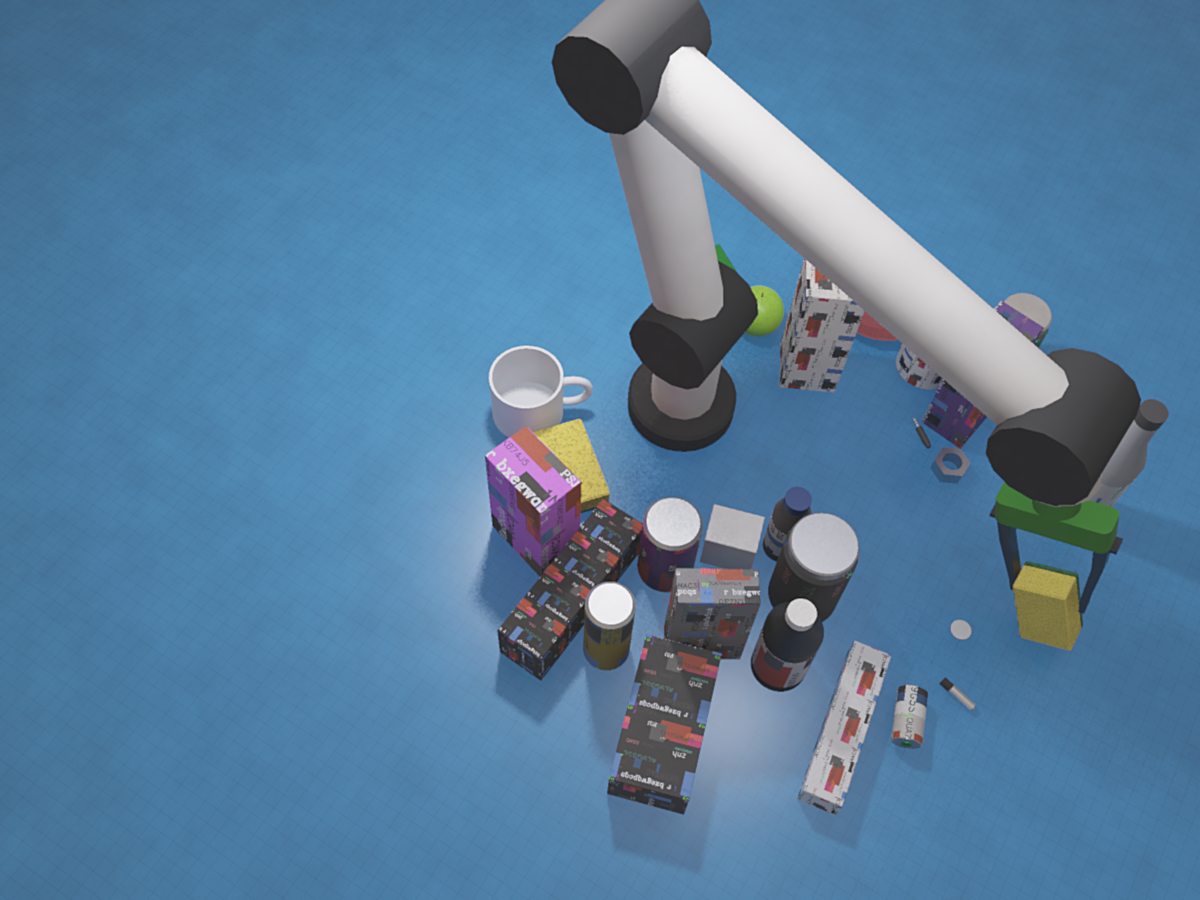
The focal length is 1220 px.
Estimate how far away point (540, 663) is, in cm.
131.0
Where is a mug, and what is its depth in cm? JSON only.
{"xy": [529, 387], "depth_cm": 154.9}
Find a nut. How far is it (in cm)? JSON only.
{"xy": [954, 458], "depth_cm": 150.8}
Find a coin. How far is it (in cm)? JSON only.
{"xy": [960, 629], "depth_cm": 140.4}
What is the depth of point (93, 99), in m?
1.781
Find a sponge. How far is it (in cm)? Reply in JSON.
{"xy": [1048, 605], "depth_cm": 132.2}
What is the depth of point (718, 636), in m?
1.317
